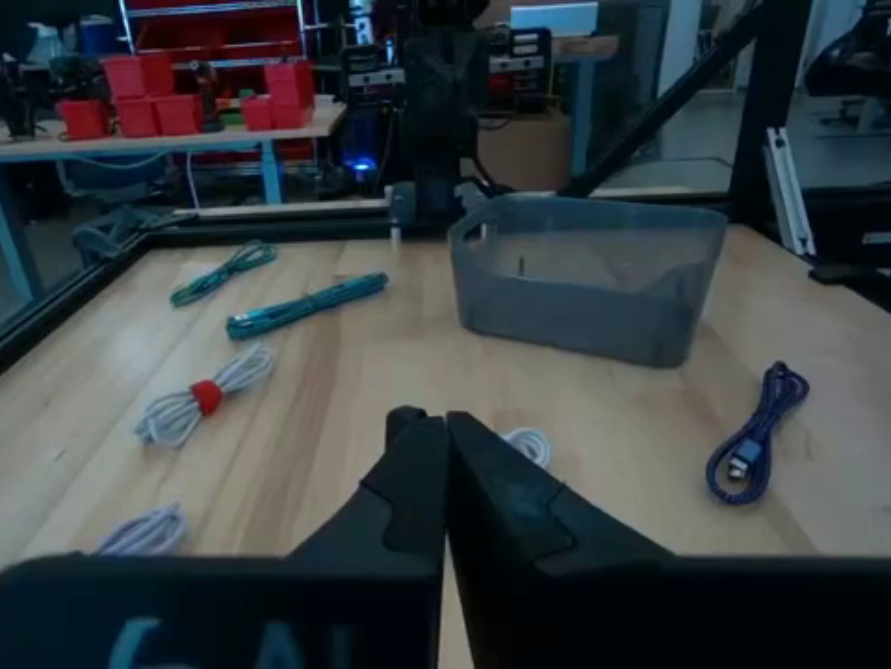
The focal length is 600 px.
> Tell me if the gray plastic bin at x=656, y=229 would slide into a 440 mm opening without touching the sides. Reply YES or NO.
YES
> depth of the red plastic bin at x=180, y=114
About 2164 mm
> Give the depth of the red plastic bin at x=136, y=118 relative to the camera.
About 2173 mm
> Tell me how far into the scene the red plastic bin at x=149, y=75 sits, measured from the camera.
About 2137 mm
